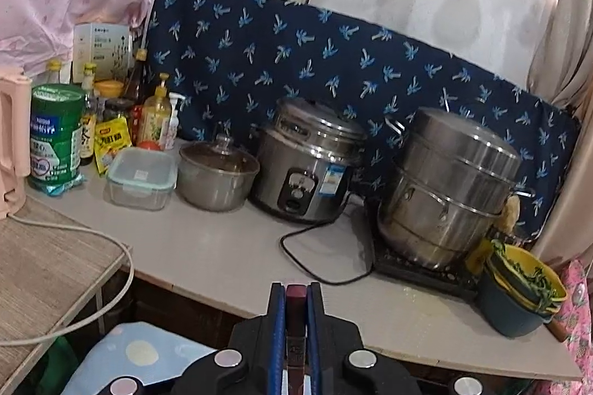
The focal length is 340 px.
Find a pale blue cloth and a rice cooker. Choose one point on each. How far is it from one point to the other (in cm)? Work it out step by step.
Pale blue cloth: at (151, 355), depth ≈ 41.2 cm
Rice cooker: at (311, 149), depth ≈ 72.9 cm
Gap across the image ≈ 40.3 cm
Depth gap = 72.9 − 41.2 = 31.7 cm
Total distance = √(gap across the image² + depth gap²) = √(40.3² + 31.7²) = 51.3 cm
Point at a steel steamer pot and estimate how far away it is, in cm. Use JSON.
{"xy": [453, 177], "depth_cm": 62.7}
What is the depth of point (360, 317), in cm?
57.9
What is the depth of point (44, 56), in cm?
57.3
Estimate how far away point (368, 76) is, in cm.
90.6
